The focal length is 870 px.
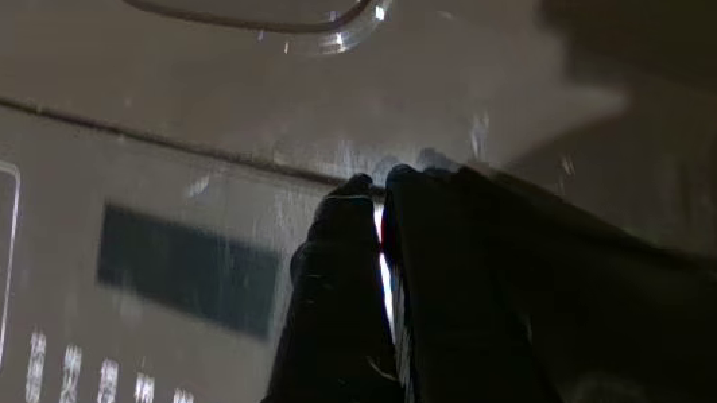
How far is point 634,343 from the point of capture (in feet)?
0.404

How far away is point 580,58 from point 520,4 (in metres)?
0.011

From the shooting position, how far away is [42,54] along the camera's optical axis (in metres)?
0.173

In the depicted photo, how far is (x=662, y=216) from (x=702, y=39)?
0.078ft

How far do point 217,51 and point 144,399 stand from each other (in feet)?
0.220

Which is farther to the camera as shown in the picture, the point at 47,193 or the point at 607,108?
the point at 47,193

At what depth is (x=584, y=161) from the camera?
12.5cm

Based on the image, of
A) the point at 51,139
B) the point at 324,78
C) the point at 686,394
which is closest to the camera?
the point at 686,394

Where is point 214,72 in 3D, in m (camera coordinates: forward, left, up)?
(0.152, 0.025, 0.022)

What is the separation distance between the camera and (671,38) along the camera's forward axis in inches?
4.63

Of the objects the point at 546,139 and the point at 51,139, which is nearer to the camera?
the point at 546,139

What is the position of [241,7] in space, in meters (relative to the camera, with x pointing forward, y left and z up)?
(0.148, 0.020, 0.033)

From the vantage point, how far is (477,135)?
13.2 cm

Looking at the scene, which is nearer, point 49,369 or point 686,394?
point 686,394

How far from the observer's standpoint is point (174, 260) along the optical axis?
158mm

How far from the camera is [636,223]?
0.122 m

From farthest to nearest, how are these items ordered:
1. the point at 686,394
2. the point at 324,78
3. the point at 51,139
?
the point at 51,139 → the point at 324,78 → the point at 686,394

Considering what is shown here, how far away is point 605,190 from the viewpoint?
124 mm

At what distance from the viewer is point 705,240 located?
0.387 ft

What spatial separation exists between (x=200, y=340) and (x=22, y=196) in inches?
2.11

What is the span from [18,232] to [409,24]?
0.097 metres

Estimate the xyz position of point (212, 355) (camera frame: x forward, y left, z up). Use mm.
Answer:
(155, 26, -28)
